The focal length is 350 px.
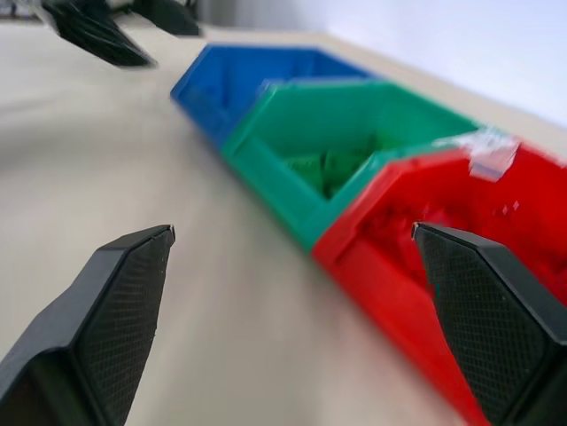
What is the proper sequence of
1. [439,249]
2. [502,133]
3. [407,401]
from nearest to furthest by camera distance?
[439,249], [407,401], [502,133]

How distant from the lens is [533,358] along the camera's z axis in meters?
0.059

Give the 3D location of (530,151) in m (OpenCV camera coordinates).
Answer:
(0.180, -0.043, 0.247)

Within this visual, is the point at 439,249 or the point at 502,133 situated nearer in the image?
the point at 439,249

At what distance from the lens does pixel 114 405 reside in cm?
6.6

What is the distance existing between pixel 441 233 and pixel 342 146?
0.844ft

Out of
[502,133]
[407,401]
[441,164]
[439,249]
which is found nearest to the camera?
[439,249]

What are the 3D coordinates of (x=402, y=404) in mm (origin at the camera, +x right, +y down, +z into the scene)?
(59, 92, 165)

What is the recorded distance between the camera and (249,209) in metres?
0.268

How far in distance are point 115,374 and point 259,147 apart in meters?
0.205

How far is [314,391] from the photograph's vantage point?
165mm

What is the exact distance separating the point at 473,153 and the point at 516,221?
6.7 cm

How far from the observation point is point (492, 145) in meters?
0.245

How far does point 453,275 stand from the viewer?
8.2cm

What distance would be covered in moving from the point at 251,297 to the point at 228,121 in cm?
14.7

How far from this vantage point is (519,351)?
0.201 ft

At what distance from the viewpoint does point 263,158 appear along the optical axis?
250 millimetres

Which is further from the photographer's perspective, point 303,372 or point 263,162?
point 263,162

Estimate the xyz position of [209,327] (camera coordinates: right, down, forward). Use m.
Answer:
(-0.037, 0.062, 0.185)

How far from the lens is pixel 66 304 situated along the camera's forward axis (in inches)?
2.41

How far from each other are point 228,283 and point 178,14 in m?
0.238

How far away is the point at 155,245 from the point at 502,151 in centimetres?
25.5

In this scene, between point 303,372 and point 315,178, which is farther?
point 315,178
